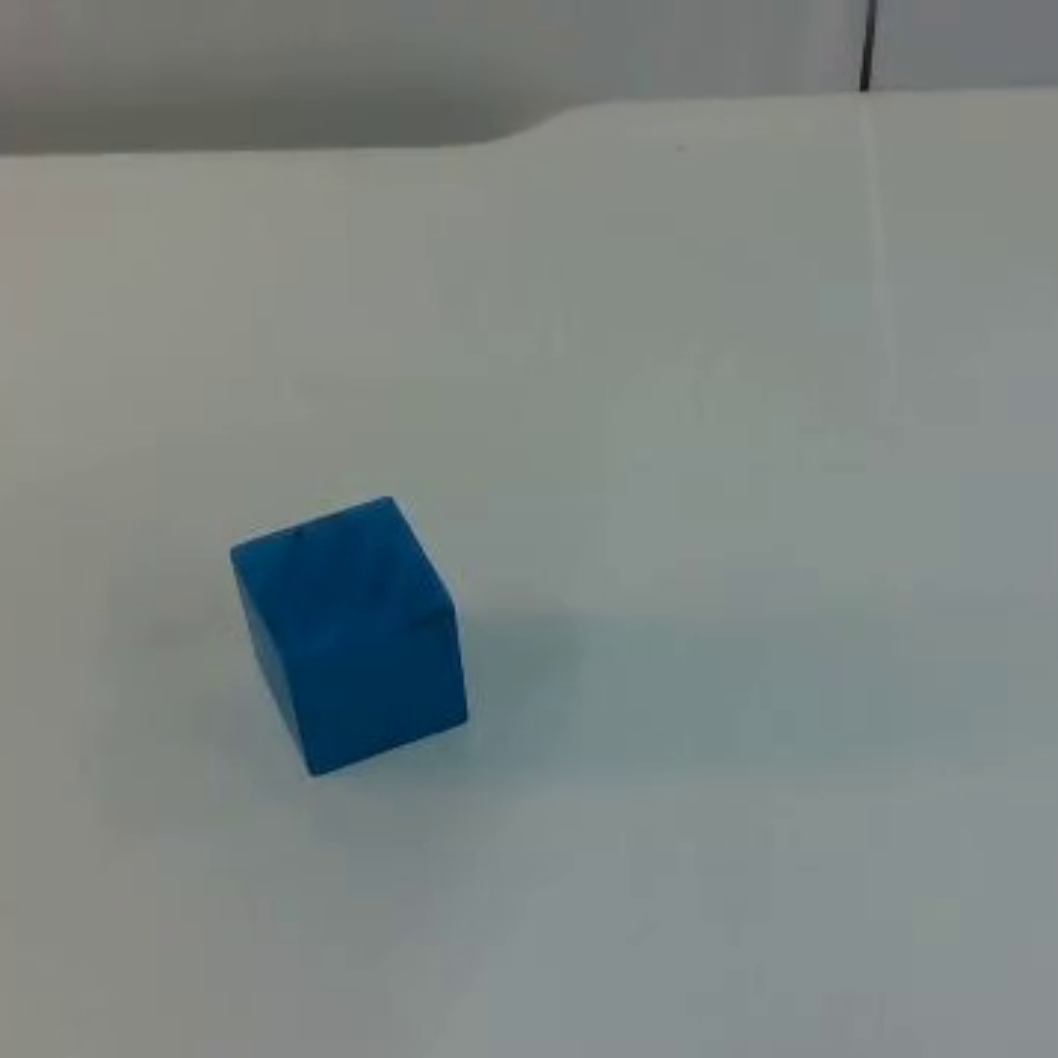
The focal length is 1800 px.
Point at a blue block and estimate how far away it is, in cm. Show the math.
Pixel: (347, 604)
Edges: (316, 522), (396, 745)
Span in pixels = sqrt((396 - 316)^2 + (745 - 522)^2) = 237 px
True span: about 6.6 cm
Depth = focal length * true span / span in pixels = 1800 * 6.6 / 237 = 50.1 cm
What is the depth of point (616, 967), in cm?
46.1
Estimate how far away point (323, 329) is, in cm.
64.6
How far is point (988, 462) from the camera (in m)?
0.58
